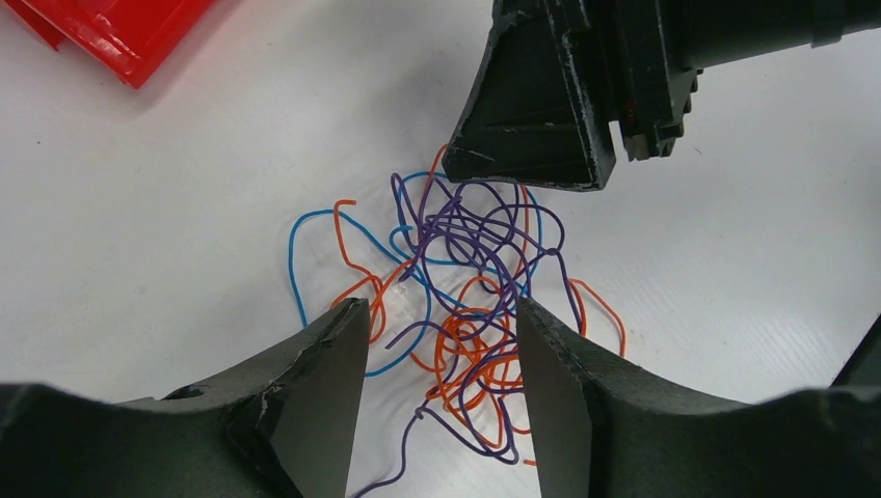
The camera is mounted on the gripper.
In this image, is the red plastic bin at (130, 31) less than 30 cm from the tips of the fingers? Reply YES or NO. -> YES
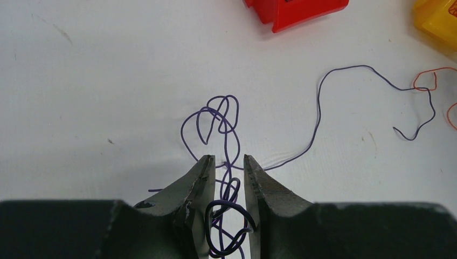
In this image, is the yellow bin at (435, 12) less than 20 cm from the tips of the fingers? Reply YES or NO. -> NO
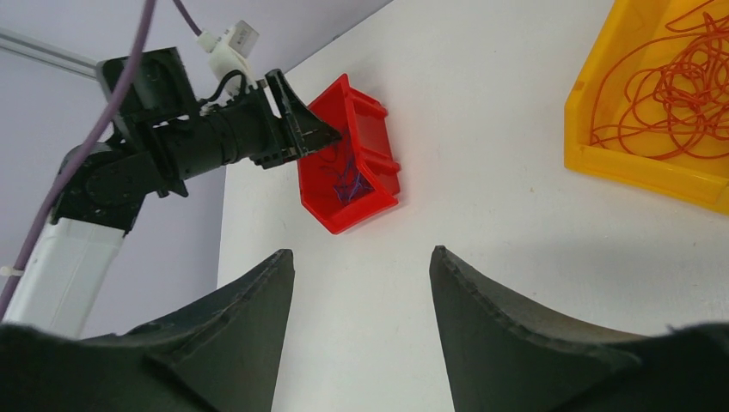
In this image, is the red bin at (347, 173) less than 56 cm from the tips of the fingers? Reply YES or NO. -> YES
